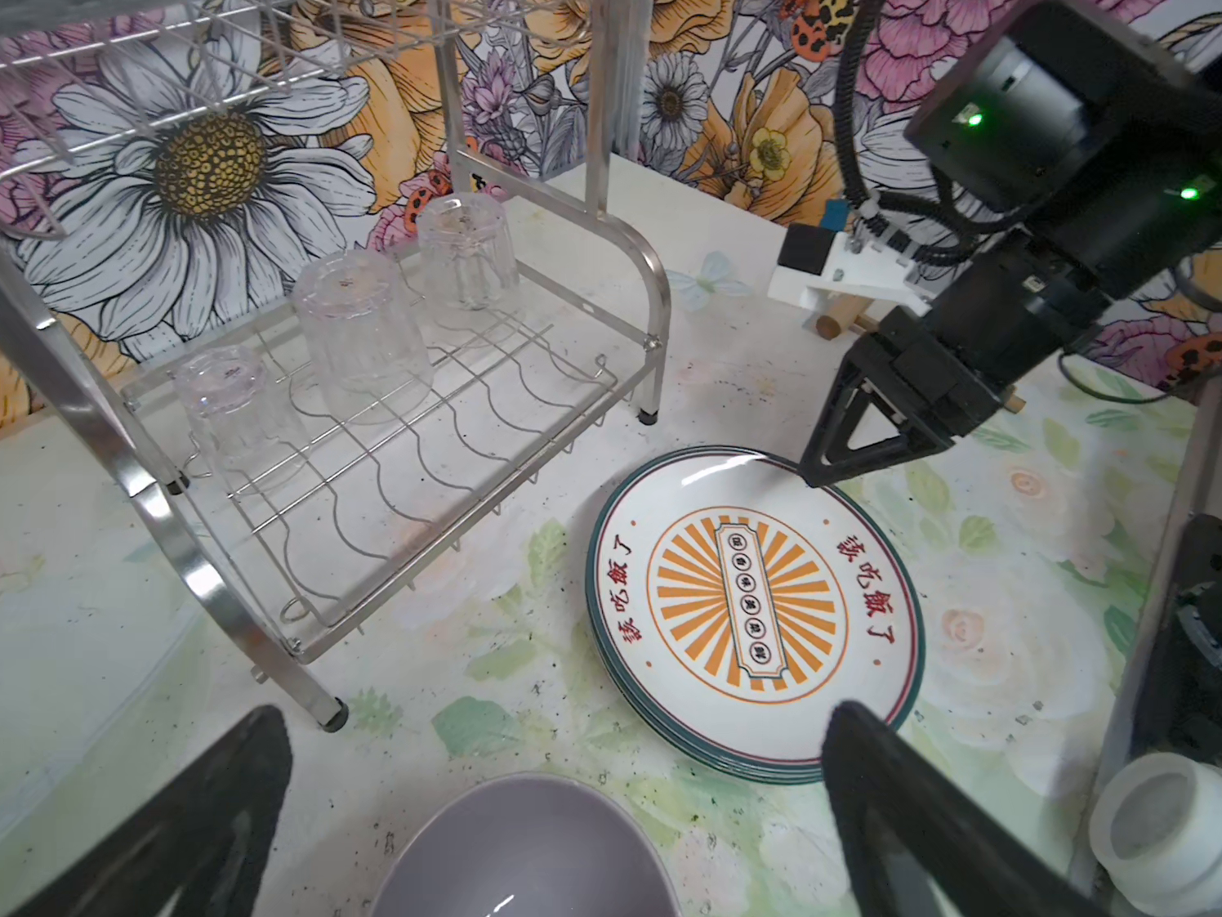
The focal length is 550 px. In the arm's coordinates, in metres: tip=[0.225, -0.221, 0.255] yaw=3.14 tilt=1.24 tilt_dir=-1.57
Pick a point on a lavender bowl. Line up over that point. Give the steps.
Lavender bowl: pixel (524, 861)
Where the gripper would land: (557, 900)
Offset right in the image ≈ -0.014 m
Offset up in the image ≈ 0.012 m
Image right, in the arm's axes = (cos(yaw), sin(yaw)) = (cos(3.14), sin(3.14)) = (-1.000, 0.002)
Image up, in the arm's axes = (-sin(yaw), cos(yaw)) = (-0.002, -1.000)
Move = offset right × image right + offset up × image up = -0.014 × (-1.000, 0.002) + 0.012 × (-0.002, -1.000) = (0.014, -0.012) m
New position = tip + move = (0.225, -0.221) + (0.014, -0.012) = (0.239, -0.233) m
Distance to move = √(0.014² + (-0.012)²) = 0.018 m
Lined up to begin with (within 0.02 m)? 0.018 < 0.02, so yes
